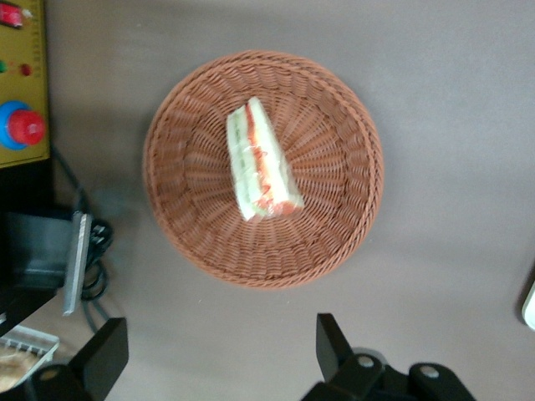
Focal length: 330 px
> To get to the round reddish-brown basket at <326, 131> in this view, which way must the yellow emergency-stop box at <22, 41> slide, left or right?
Right
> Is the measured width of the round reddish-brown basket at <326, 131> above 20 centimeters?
Yes
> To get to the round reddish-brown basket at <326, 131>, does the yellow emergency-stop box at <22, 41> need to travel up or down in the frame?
Down
